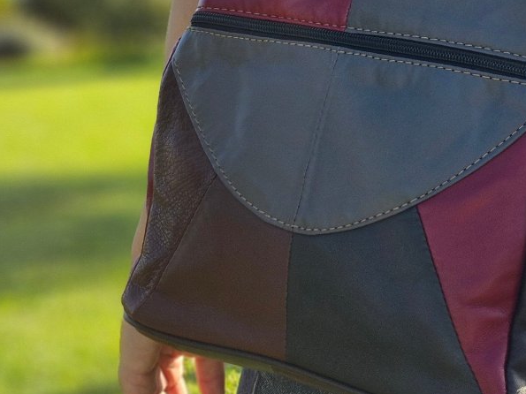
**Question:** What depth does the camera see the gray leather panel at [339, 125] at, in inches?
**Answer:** 35.7 inches

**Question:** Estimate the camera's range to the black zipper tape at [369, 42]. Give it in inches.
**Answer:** 36.2 inches

